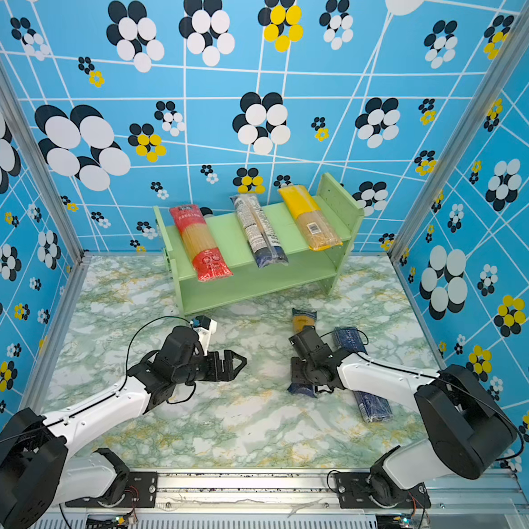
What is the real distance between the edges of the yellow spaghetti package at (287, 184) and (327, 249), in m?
0.259
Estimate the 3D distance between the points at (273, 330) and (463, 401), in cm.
55.9
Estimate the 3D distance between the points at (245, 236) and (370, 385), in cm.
46.1
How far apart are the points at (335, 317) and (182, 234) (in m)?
0.557
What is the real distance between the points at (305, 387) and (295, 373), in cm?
5.5
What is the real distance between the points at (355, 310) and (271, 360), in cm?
33.9
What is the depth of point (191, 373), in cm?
70.0
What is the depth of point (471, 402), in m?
0.487
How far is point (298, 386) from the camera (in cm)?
86.5
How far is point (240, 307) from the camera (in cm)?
108.0
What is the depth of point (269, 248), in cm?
81.9
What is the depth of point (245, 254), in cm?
84.4
